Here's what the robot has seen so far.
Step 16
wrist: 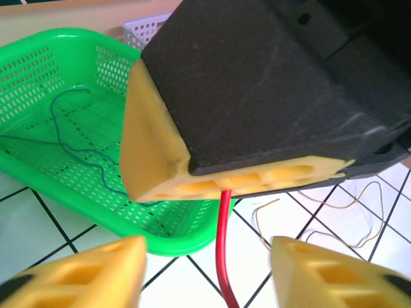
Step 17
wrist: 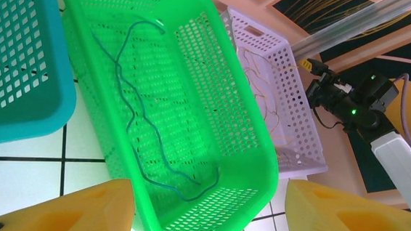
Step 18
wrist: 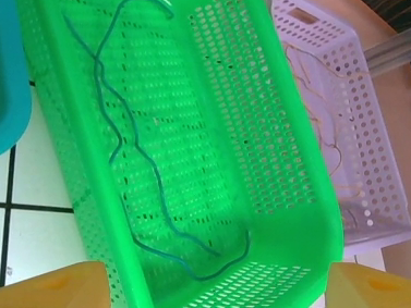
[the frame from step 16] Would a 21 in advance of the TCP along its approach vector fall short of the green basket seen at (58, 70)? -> No
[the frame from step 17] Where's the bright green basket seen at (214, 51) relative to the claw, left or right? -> Right
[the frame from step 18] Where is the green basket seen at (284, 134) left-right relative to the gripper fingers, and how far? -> Right: 2.9 in
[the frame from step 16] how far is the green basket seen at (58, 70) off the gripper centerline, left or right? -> Left: 9.8 in
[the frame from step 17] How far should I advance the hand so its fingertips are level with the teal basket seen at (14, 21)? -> 8.1 in
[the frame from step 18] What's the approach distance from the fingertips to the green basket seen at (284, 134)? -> 13.0 in
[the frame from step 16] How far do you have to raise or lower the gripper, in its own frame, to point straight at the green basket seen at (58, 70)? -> Up: 0.5 in
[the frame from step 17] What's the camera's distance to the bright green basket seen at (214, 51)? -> 19.1 in
